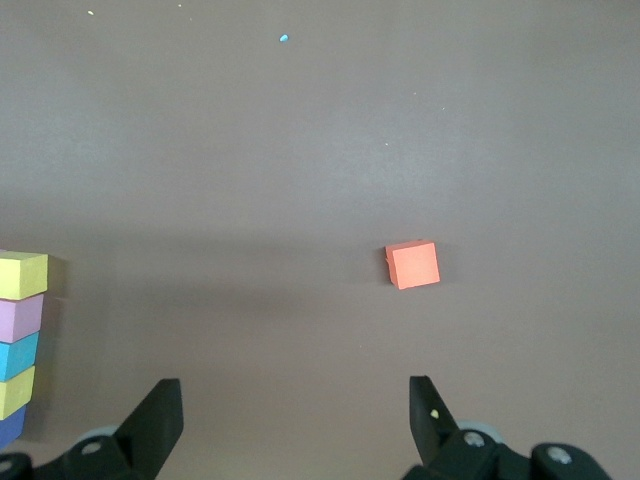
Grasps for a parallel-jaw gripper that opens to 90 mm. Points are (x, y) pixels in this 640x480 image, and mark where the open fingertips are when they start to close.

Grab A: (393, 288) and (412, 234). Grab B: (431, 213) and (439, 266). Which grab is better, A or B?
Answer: A

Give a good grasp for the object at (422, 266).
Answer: [[383, 268], [437, 257]]

